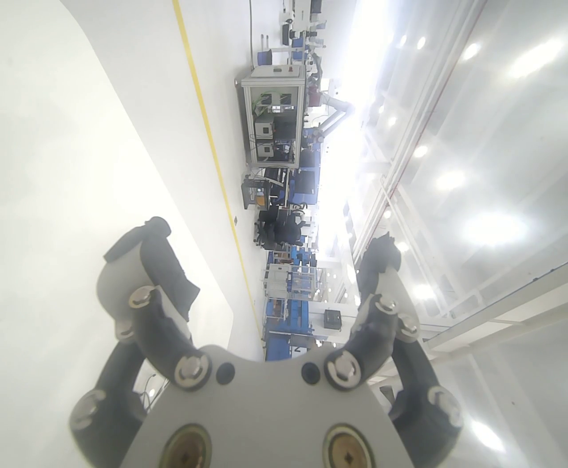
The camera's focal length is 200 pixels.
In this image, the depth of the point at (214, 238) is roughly 2.27 m.
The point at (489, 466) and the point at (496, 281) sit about 3.12 m from each other.
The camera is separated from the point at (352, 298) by 6.18 m.
